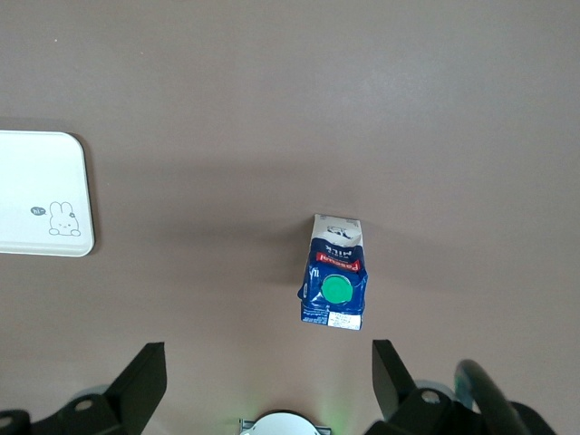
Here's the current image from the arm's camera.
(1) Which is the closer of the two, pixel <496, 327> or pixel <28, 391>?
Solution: pixel <496, 327>
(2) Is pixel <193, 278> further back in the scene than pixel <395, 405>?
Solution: Yes
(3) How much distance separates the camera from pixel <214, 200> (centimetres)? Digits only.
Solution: 59.7
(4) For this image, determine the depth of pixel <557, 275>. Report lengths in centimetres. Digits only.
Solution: 58.3
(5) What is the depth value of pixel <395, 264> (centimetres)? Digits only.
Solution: 60.1
